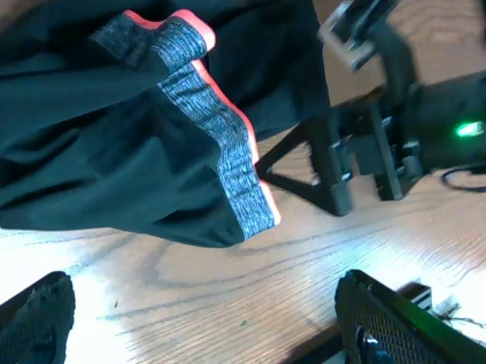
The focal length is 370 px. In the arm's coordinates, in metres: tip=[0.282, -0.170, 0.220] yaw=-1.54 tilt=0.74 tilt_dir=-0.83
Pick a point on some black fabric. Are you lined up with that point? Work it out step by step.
Black fabric: pixel (101, 162)
Spot straight below the gripper: (45, 205)
Error right in the image: about 0.034 m
Error up in the image: about 0.030 m
Image right, in the arm's axes = (cos(yaw), sin(yaw)) = (cos(-1.54), sin(-1.54)) = (0.031, -1.000)
Image up, in the arm's axes = (-sin(yaw), cos(yaw)) = (1.000, 0.031)
Move = error right * image right + error up * image up = 0.034 * (0.031, -1.000) + 0.030 * (1.000, 0.031) = (0.031, -0.033) m
Target = tip + move = (0.282, -0.170) + (0.031, -0.033) = (0.313, -0.203) m
Length of the move = sqrt(0.031^2 + (-0.033)^2) = 0.045 m
Lined up (within 0.02 m)? 0.045 >= 0.02, so no
